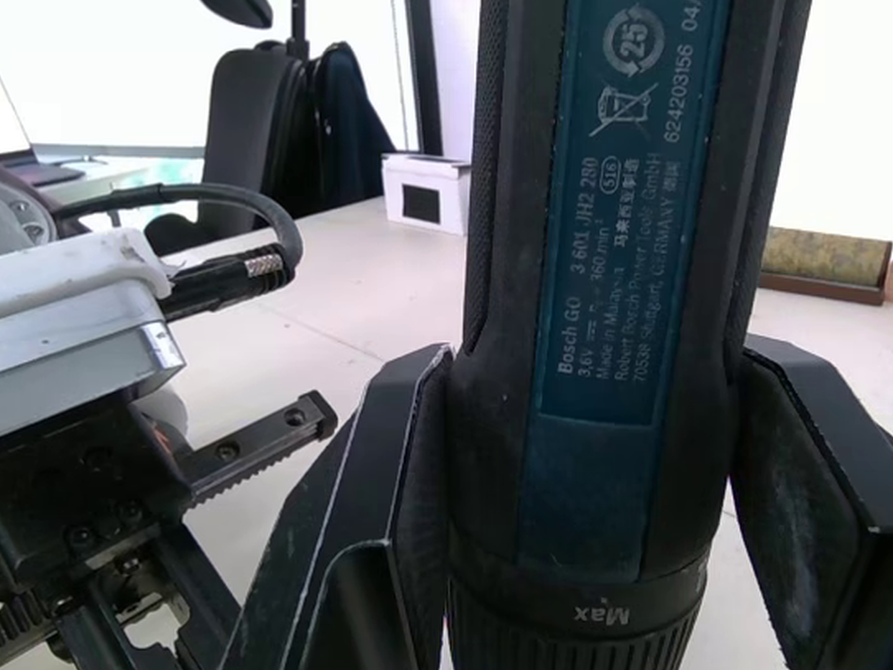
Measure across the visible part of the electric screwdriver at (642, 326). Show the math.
Actual size ≈ 3.3 cm
Edge pixels: (465, 312), (744, 335)
Apparent size = √((744 − 465)² + (335 − 312)²) = 280 px
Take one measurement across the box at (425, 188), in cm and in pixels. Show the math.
Actual size ≈ 7.9 cm
Edge pixels: (423, 225), (428, 155)
Apparent size = √((428 − 423)² + (225 − 155)²) = 70 px
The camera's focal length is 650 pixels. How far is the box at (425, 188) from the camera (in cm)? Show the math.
Distance from the camera = focal length × actual size / apparent size = 650 × 7.9 / 70 = 73.4 cm
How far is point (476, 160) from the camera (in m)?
0.07
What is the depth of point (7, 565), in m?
0.12
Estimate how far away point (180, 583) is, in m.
0.14
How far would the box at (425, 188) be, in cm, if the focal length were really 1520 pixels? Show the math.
Distance from the camera = focal length × actual size / apparent size = 1520 × 7.9 / 70 = 171.5 cm
